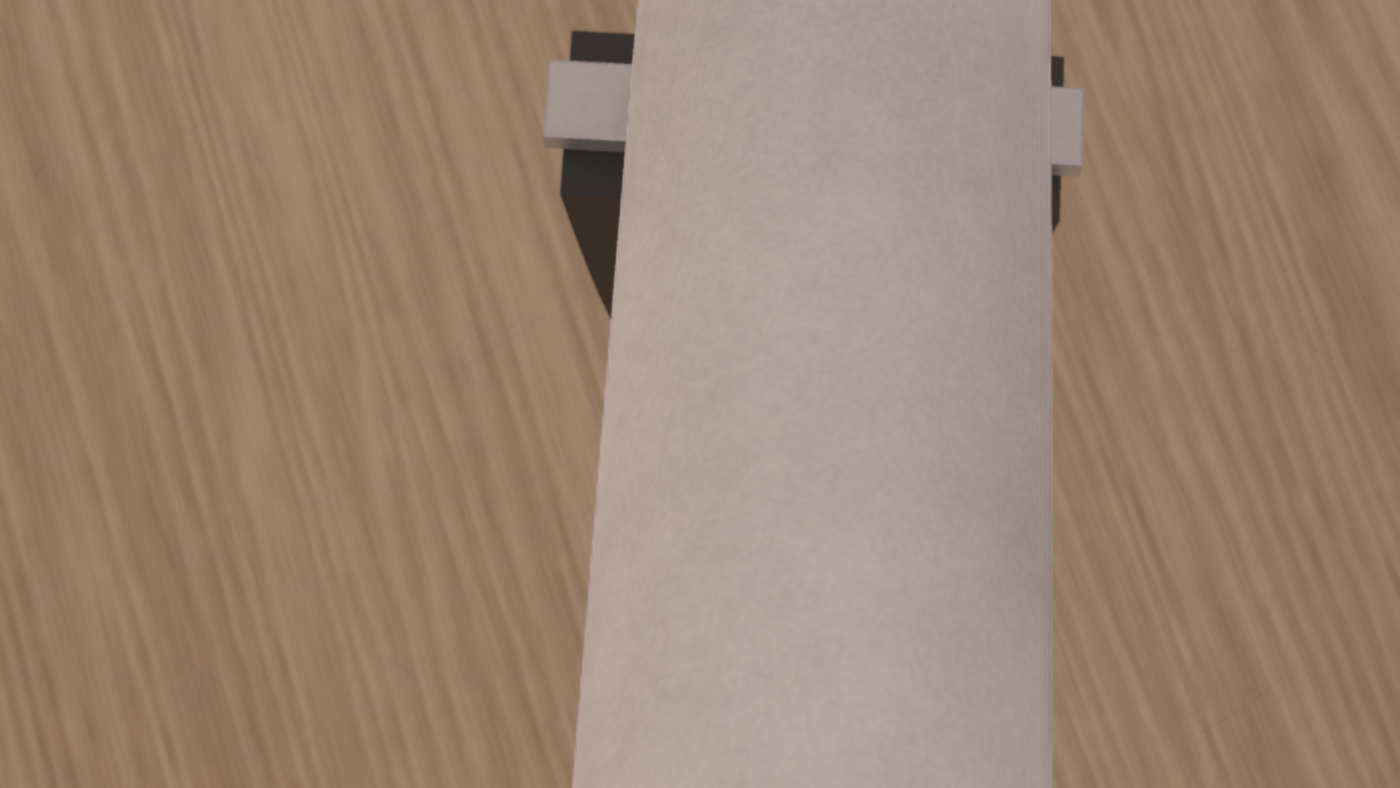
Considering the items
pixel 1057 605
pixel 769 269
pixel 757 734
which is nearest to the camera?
pixel 757 734

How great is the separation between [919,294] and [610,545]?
1.55 inches

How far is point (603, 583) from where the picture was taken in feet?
1.21

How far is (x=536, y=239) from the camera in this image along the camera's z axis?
1.94 meters

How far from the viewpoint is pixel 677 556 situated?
35.7cm

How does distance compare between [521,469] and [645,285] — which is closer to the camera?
[645,285]

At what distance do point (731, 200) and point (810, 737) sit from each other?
2.56 inches

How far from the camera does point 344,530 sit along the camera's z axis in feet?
6.18

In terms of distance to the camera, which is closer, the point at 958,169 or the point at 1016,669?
the point at 1016,669

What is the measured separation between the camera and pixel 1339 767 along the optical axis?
1.85 m

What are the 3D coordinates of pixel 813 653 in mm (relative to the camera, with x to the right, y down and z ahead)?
(10, 24, 346)

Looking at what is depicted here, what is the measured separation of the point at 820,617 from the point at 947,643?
1.2cm

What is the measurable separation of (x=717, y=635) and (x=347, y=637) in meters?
1.53

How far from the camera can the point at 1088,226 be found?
1948mm

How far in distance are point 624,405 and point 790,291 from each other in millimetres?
21

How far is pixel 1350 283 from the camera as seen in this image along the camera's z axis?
1940 millimetres

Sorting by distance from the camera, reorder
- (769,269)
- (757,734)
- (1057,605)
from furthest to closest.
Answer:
(1057,605) > (769,269) > (757,734)

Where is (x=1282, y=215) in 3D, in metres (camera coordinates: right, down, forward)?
(0.302, -0.093, 1.953)

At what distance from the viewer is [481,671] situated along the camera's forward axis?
1.86 m

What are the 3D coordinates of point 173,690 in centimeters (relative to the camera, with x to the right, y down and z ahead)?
(-25.9, 14.6, 185.2)

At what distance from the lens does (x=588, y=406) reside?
6.261 ft
